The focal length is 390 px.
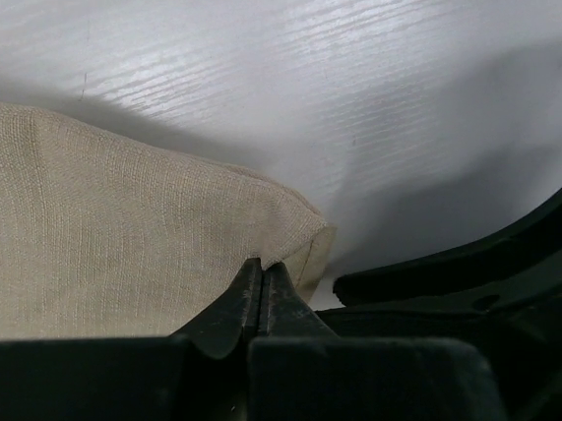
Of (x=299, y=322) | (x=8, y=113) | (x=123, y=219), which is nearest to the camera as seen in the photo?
(x=299, y=322)

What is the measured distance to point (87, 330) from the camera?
0.182 m

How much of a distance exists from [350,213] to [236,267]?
61 millimetres

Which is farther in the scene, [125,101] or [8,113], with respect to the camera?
[125,101]

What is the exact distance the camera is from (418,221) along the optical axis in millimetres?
191

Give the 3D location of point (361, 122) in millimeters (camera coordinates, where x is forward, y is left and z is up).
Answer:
(173, -36, 39)

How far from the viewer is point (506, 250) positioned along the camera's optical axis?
6.03 inches

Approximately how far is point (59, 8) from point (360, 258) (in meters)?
0.169

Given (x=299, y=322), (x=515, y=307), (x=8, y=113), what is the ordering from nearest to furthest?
(x=299, y=322)
(x=515, y=307)
(x=8, y=113)

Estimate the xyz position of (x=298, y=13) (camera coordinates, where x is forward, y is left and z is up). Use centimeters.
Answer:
(15.7, -0.7, 7.9)

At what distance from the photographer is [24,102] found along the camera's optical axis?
6.32 inches

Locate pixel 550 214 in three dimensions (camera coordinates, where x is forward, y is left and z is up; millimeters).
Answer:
(143, -101, -2)

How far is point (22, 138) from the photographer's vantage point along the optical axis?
14.2cm

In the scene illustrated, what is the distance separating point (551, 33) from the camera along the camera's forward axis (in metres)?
0.166

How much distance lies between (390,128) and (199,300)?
0.118 meters

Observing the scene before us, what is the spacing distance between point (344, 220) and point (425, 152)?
1.92 inches

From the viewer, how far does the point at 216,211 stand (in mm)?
156

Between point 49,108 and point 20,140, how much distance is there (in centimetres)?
2.6

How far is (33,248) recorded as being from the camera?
0.539ft

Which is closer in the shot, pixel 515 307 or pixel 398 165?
pixel 515 307

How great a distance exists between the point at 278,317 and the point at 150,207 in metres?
0.091

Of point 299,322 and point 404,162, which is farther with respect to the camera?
point 404,162

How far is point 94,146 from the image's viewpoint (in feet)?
0.468
